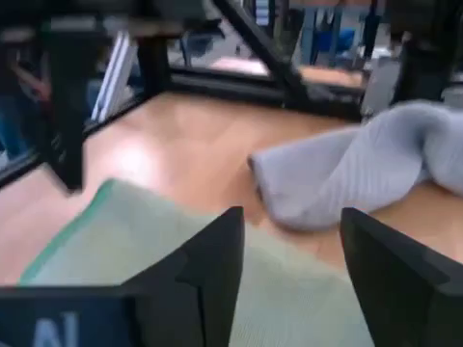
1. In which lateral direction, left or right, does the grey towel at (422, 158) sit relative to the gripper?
Right.
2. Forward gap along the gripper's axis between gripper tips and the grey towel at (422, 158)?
16.7 cm.
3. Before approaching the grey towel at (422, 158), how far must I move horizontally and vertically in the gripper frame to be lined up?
Right 12.6 cm, then down 2.9 cm.
